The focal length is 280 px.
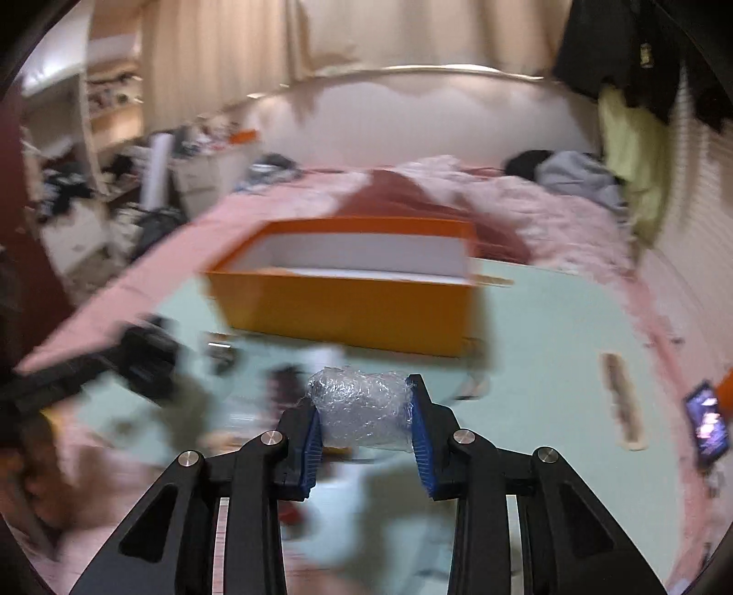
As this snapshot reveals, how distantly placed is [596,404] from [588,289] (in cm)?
17.8

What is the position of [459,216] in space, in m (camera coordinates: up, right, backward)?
(0.142, 0.139, -0.389)

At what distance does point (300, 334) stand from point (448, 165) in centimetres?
104.5

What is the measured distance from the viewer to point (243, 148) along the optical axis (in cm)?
129.5

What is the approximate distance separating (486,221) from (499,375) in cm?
29.4

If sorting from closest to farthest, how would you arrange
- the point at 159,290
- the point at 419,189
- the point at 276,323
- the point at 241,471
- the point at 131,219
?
1. the point at 241,471
2. the point at 276,323
3. the point at 419,189
4. the point at 159,290
5. the point at 131,219

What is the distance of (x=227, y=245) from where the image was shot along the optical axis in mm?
830

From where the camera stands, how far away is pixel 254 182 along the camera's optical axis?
134.3 cm

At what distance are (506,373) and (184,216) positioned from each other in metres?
1.877

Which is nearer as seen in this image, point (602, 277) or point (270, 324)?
point (270, 324)

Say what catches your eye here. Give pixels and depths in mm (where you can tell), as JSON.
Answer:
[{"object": "phone", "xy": [708, 424]}, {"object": "box", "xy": [348, 311], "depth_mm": 210}]

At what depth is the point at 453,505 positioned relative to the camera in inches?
4.96

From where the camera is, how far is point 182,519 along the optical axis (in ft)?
0.132

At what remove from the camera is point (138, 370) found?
5.26 inches

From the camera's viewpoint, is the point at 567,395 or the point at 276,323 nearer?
the point at 567,395

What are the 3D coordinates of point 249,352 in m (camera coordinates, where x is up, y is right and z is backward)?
(-0.037, -0.105, -0.238)

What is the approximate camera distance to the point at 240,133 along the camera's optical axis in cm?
125.4

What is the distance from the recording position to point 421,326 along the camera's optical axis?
0.666 ft
